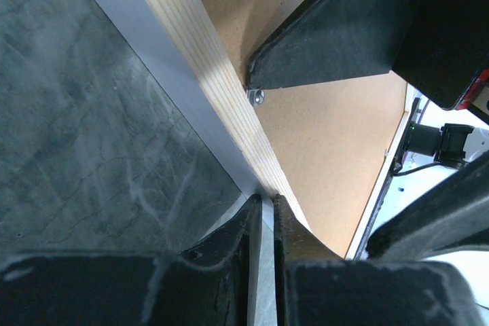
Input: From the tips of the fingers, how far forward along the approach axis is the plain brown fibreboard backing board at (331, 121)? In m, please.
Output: roughly 0.081 metres
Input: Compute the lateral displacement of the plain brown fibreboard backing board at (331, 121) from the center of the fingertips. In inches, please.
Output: right 1.7 inches
